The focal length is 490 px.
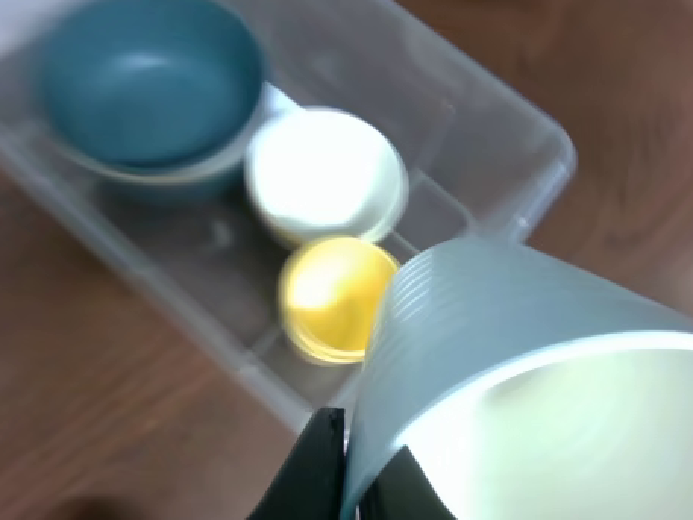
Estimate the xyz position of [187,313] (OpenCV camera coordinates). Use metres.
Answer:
(-0.129, 0.043, 0.397)

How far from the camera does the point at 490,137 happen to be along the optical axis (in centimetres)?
44.6

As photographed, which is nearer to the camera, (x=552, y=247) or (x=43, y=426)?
(x=43, y=426)

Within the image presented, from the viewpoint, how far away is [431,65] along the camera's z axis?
440 millimetres

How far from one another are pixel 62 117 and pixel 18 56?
0.482 feet

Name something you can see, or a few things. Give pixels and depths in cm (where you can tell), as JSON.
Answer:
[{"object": "white bowl", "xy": [325, 173], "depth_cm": 42.1}, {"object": "blue bowl", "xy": [147, 75], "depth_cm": 41.3}, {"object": "yellow cup", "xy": [337, 294], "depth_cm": 33.8}, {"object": "pale green cup", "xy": [564, 393]}, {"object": "container", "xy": [526, 135], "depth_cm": 40.8}]

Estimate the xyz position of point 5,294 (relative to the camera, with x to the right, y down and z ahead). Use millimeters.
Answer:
(-264, 27, 373)

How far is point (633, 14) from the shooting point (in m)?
0.651

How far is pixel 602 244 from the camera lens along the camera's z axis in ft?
1.667

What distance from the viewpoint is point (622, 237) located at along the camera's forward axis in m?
0.516

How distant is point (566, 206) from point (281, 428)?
362mm

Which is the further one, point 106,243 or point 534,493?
point 106,243

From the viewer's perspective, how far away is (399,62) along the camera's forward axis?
19.45 inches

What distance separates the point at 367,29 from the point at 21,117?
0.336 metres

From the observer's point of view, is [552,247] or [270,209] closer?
[270,209]

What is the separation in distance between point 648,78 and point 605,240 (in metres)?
0.256

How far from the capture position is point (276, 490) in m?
0.064

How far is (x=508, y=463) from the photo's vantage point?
0.456 ft
